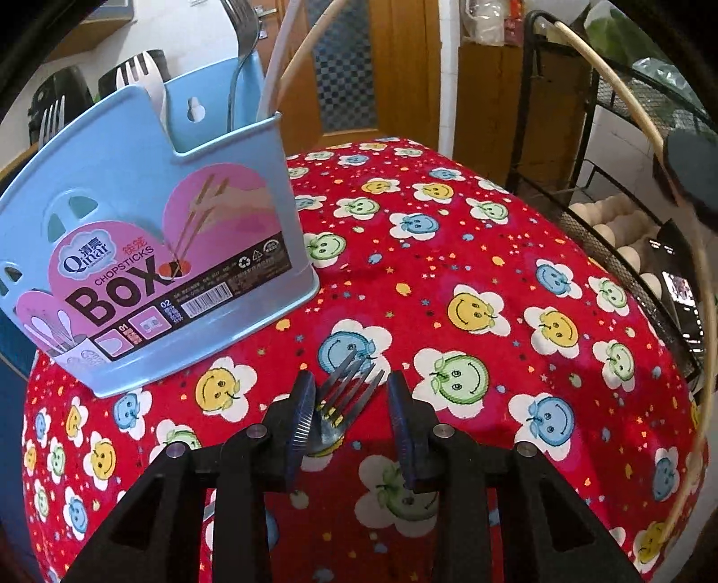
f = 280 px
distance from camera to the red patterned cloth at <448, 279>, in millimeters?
approximately 165 mm
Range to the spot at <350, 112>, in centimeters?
approximately 105.5 cm
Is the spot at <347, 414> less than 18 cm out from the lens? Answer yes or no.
yes
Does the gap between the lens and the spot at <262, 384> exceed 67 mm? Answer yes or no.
yes
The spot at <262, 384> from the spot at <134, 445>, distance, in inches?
approximately 3.7 in
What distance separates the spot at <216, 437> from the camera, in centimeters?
approximately 11.5 cm
